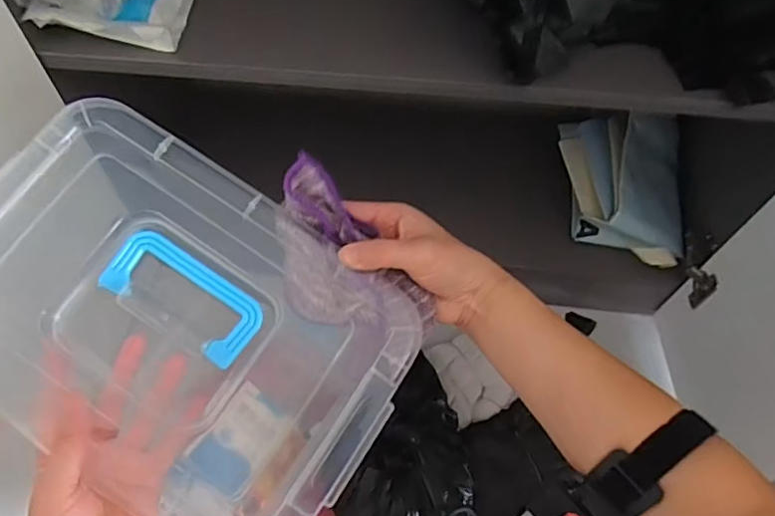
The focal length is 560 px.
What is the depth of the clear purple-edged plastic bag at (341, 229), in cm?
39.1
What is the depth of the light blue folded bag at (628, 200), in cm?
73.0
